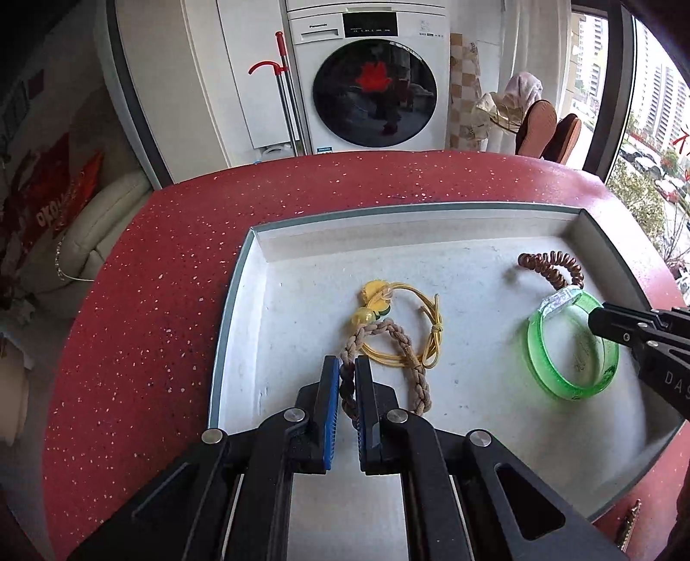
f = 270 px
Question: Depth to the surface at (387, 96), please. Give it in inches.
Answer: ~32.4 inches

Question: Report the depth value at the surface at (336, 299). Give it in inches.
Answer: ~6.7 inches

Question: Does the surface at (183, 151) appear deeper in the image than the surface at (552, 243)? Reply YES or NO.
Answer: YES

